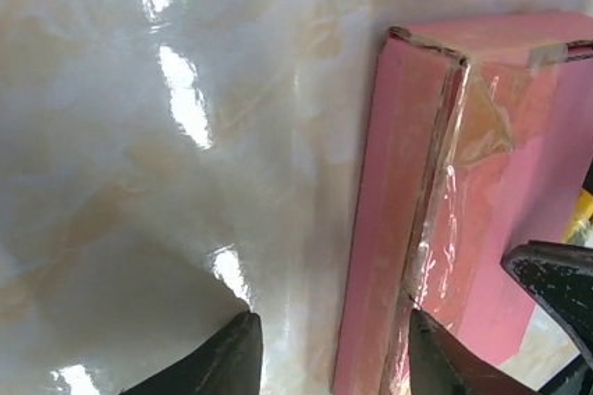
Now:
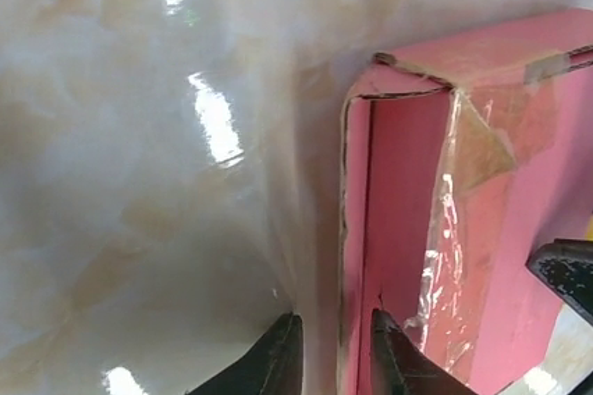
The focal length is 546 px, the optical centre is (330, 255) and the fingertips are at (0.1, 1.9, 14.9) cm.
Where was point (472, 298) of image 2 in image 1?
[461, 276]
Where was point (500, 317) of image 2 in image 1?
[484, 301]
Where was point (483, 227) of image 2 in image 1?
[478, 204]
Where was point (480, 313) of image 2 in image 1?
[467, 294]
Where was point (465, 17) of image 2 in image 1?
out of view
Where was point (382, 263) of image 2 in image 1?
[383, 227]
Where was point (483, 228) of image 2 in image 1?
[478, 206]
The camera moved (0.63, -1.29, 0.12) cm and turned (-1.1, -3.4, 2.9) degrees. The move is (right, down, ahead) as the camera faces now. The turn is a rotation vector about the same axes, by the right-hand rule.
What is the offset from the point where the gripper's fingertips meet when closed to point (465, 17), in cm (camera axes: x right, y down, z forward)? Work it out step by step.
Same point in image 1: out of view, so can't triangulate
Depth ≈ 13.7 cm
Right of the camera = (x - centre x) × depth / focal length = (465 - 330) × 13.7 / 546 = 3.4 cm
Down from the camera = (y - centre y) × depth / focal length = (17 - 255) × 13.7 / 546 = -6.0 cm
From the fingertips = (right, down, depth) - fingertips = (3.4, -6.0, 13.7) - (0.1, 1.9, 14.9) = (3.3, -7.9, -1.2) cm
Between the fingers? no
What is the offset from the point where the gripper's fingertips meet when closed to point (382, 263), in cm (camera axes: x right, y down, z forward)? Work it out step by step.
Same point in image 1: (383, 227)
Lens distortion: small
With the camera's turn undone = (383, 227) rotated by (1.1, 3.4, -2.9) degrees = (414, 213)
Parallax in y = 213 - 263 = -50 px
Pixels from centre = 213 - 255 = -42 px
Depth = (focal length × move down - pixels from centre × move ahead) / parallax = (546 × (-1.29) - (-42) × 0.12) / (-50) = (-704.34 - (-5.04)) / (-50) = -699.3 / (-50) = 14.0 cm
Right of the camera = (x - centre x) × depth / focal length = (382 - 330) × 14.0 / 546 = 1.3 cm
Down from the camera = (y - centre y) × depth / focal length = (263 - 255) × 14.0 / 546 = 0.2 cm
From the fingertips = (right, down, depth) - fingertips = (1.3, 0.2, 14.0) - (0.1, 1.9, 14.9) = (1.2, -1.7, -0.9) cm
Between the fingers? maybe
